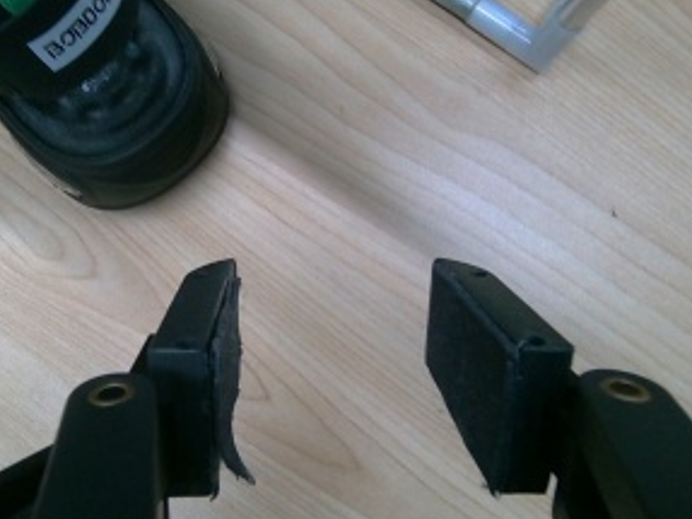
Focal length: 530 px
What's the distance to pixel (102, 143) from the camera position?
15.4 cm.
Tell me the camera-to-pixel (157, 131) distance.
15.7 cm.
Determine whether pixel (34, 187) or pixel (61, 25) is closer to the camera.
Pixel (61, 25).
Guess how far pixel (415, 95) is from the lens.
20.4 cm.
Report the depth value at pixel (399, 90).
20.3 cm.
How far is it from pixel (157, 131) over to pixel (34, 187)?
6.2 cm.
